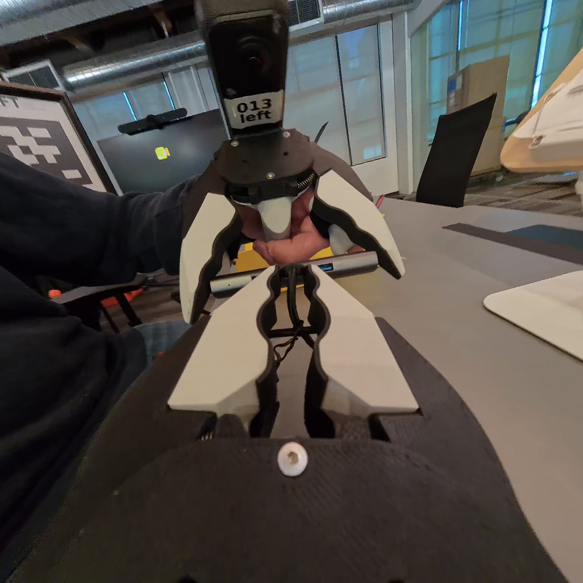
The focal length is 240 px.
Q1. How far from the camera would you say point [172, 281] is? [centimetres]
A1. That's 326.9 centimetres.

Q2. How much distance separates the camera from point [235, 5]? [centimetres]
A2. Roughly 11.2 centimetres.

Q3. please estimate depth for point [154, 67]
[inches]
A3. Maybe 140.1 inches.

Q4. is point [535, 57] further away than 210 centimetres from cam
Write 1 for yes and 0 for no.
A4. 1

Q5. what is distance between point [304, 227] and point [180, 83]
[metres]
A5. Around 5.302 metres.

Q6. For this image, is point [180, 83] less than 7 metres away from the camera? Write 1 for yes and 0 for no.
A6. 1

